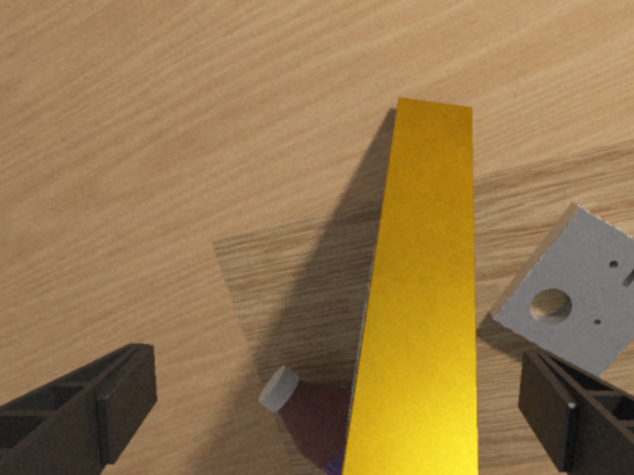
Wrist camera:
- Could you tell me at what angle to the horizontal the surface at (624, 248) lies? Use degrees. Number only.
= 0
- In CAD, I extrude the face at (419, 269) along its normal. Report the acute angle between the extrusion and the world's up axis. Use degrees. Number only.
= 57
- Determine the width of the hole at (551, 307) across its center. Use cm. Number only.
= 2.6
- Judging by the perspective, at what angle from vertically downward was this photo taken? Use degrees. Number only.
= 20
